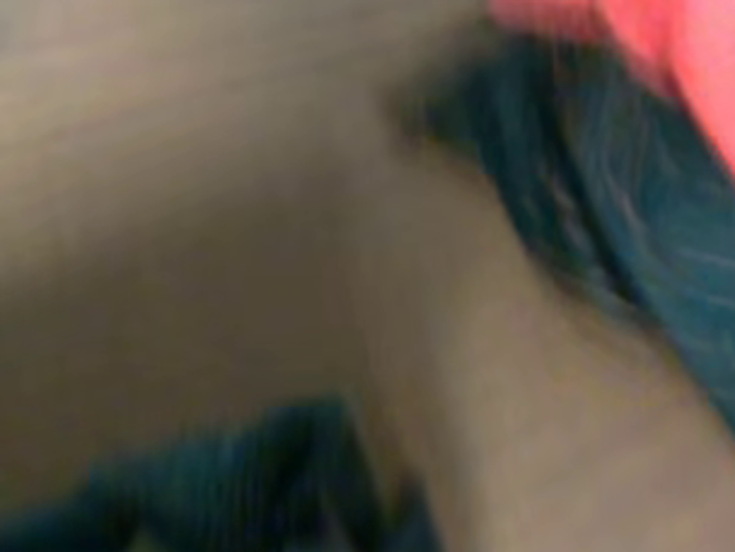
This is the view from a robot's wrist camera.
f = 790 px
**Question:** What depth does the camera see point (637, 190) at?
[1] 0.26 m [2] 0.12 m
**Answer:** [1] 0.26 m

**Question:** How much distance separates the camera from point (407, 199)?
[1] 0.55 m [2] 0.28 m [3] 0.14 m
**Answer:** [2] 0.28 m

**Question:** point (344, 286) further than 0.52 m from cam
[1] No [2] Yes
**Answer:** [1] No

